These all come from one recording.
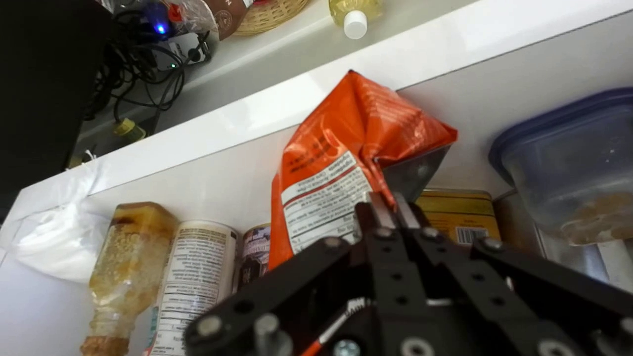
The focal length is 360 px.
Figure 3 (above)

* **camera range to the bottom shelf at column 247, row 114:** 23.0 cm
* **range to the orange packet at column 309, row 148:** 18.2 cm
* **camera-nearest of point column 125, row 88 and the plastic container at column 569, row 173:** The plastic container at column 569, row 173
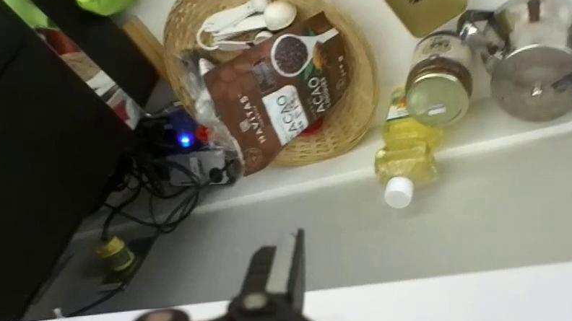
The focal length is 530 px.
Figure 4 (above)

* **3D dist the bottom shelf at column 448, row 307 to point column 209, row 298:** 50.4 cm
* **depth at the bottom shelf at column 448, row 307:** 24.8 cm
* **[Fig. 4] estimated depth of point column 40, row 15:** 65.7 cm
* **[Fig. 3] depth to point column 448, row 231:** 24.7 cm
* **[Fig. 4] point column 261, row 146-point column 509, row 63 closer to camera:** Point column 509, row 63
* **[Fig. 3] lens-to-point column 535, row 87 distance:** 17.1 cm
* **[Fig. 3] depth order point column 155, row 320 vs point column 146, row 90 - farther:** Point column 146, row 90
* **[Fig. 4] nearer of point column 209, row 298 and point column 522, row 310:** Point column 522, row 310
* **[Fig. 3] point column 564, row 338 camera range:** 7.4 cm
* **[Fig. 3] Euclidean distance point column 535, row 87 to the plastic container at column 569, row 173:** 4.5 cm
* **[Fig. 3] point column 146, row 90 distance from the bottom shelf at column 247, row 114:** 64.2 cm
